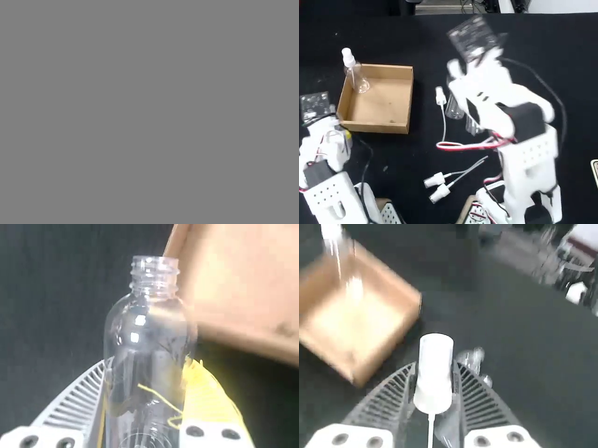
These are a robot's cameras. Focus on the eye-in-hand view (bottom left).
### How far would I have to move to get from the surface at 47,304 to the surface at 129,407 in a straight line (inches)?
The distance is about 7.8 inches.

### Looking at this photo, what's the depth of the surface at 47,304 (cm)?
I'd say 24.8 centimetres.

